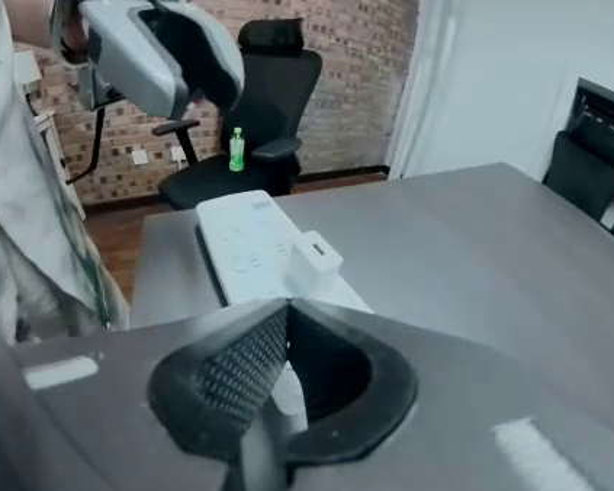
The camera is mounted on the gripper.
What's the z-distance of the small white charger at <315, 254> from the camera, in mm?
144 mm
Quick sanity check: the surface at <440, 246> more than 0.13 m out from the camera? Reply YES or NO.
YES
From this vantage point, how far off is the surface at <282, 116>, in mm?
779 mm
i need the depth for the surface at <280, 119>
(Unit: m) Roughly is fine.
0.79 m
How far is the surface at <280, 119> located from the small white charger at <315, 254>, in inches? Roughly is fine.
33 in
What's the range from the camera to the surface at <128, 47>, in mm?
52 mm
